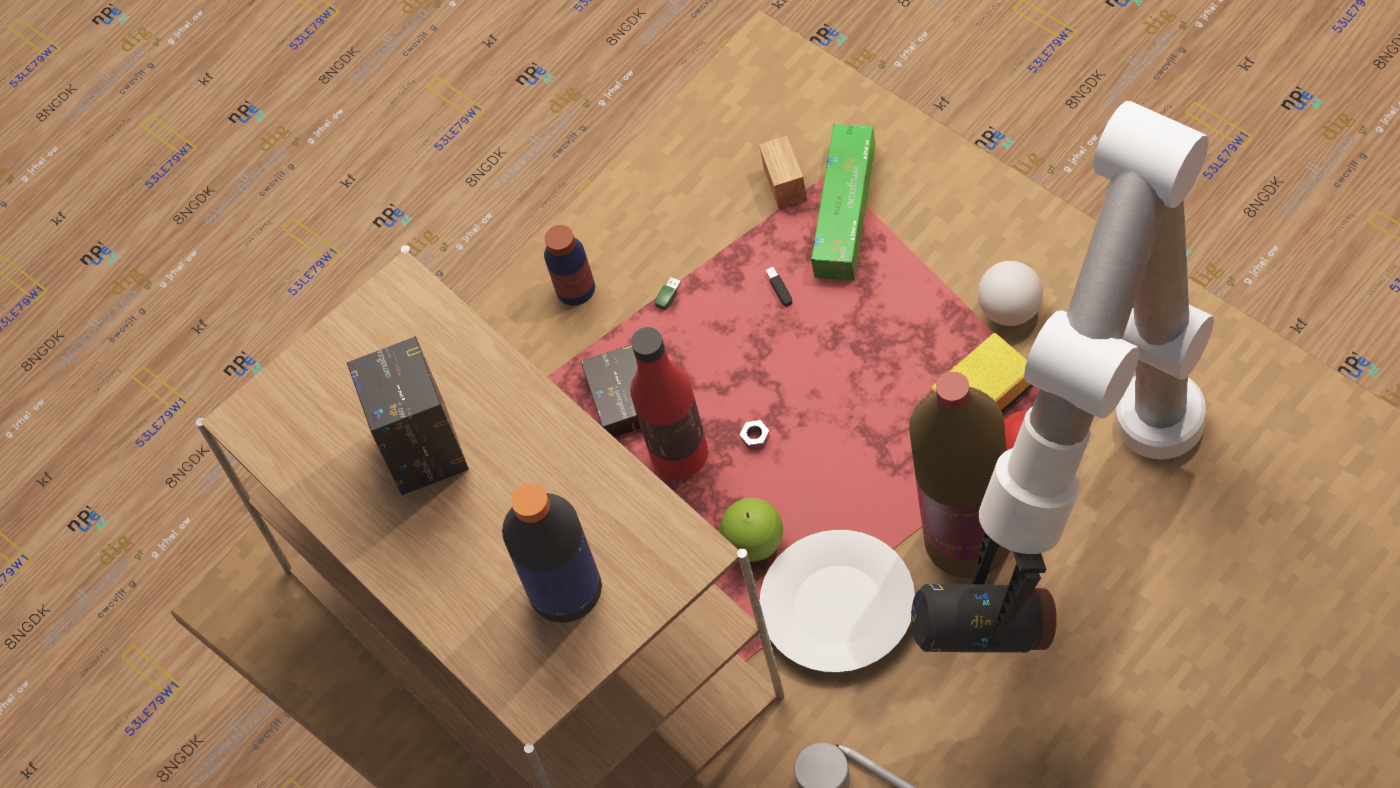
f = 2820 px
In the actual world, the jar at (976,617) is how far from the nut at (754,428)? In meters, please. Approximately 0.42m
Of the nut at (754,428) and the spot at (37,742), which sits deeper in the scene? The spot at (37,742)
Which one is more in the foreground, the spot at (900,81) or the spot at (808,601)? The spot at (808,601)
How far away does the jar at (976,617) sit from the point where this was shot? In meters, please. Approximately 2.55m
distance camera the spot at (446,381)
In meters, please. Approximately 2.59m
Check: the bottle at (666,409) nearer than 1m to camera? No
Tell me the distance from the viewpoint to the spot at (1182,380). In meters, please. Approximately 2.72m
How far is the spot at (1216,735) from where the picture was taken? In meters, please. Approximately 2.67m
